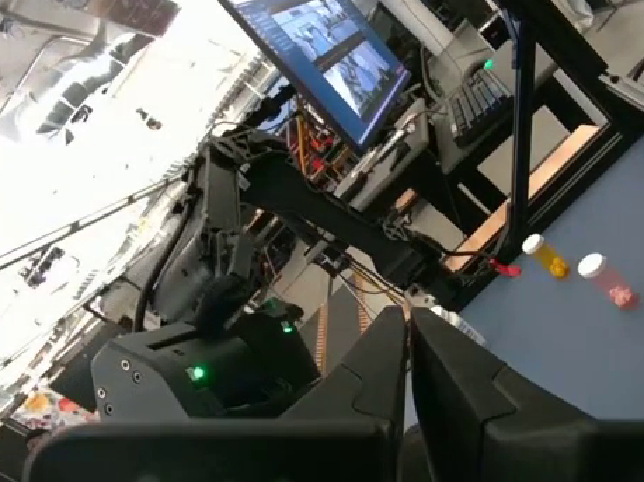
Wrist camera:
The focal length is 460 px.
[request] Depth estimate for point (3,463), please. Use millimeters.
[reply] about 4191 mm
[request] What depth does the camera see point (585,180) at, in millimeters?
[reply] about 612 mm
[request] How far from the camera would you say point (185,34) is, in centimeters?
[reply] about 425.1 cm
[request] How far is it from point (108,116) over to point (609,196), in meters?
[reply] about 4.460 m
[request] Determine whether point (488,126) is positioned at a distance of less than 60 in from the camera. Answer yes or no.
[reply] yes
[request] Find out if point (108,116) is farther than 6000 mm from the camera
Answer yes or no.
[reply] no
